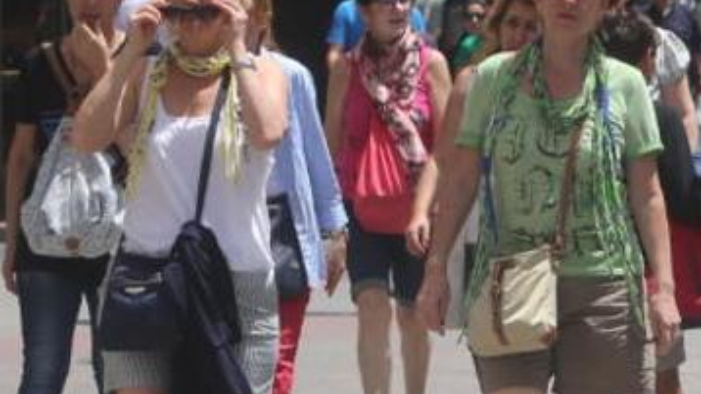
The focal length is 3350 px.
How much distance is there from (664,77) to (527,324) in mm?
3017

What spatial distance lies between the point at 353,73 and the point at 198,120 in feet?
12.5

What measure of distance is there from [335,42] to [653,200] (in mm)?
8630

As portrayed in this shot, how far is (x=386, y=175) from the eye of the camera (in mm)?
11416

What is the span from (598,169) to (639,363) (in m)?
0.48

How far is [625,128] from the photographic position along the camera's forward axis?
827 centimetres

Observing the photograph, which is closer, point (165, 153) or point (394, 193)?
point (165, 153)

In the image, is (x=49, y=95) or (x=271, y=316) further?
(x=49, y=95)

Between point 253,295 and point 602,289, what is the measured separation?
93 cm

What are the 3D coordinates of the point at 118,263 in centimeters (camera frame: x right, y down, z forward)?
(-53, 15, 772)

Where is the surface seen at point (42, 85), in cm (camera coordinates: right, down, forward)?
(-93, -34, 1011)

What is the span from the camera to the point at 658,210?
8.34 metres

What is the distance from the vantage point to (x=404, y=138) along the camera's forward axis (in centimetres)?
1143

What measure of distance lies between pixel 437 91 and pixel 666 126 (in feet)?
5.32

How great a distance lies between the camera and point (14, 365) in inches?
581

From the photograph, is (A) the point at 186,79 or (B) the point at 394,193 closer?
(A) the point at 186,79

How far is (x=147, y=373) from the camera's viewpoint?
25.2ft

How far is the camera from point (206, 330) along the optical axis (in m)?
7.62

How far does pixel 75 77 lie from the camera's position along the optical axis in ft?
32.9

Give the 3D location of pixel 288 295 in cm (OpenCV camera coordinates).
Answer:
(-15, 25, 840)

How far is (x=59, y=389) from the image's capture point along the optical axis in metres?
10.1
